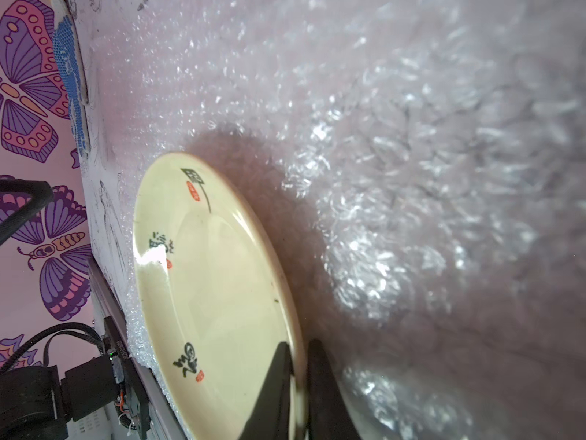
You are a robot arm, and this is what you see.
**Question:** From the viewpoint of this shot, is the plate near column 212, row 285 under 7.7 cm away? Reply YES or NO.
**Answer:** NO

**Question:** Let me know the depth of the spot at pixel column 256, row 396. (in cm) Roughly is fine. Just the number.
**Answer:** 13

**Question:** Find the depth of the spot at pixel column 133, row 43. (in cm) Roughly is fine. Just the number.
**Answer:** 19

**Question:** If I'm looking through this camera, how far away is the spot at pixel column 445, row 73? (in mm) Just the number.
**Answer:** 56

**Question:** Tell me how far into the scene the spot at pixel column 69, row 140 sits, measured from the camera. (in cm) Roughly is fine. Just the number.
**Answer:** 52

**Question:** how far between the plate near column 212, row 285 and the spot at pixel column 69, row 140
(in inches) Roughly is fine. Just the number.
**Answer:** 23

